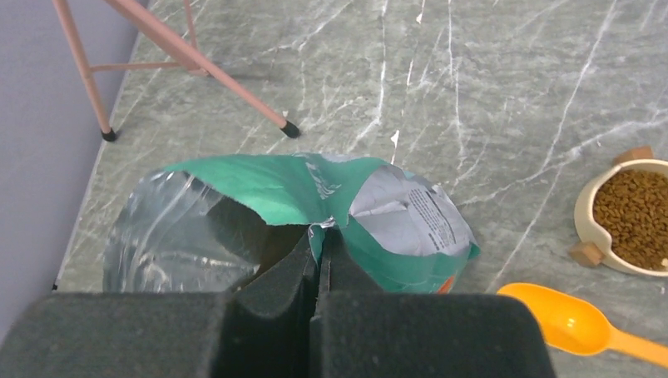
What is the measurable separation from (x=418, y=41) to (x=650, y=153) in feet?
1.08

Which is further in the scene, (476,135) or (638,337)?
(476,135)

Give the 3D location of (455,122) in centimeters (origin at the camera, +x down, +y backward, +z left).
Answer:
(-9.3, -50.6, -17.1)

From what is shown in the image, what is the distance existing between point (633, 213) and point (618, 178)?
44mm

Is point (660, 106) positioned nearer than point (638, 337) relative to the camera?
No

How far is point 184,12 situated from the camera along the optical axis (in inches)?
25.86

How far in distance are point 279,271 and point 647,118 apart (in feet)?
1.83

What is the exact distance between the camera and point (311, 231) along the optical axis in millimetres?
133

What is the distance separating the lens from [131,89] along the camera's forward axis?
649mm

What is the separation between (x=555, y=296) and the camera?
39.8cm

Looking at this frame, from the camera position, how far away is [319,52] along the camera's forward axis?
1.896ft

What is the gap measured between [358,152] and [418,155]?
87mm

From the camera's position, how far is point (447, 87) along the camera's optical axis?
519 millimetres

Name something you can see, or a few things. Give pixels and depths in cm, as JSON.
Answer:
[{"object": "cream bowl", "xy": [590, 216], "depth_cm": 39.5}]

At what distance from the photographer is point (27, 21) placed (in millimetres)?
524

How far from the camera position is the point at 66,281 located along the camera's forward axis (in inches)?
23.50

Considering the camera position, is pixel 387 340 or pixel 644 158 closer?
pixel 387 340

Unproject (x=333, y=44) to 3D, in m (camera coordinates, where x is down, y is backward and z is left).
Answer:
(-0.230, -0.575, 0.001)
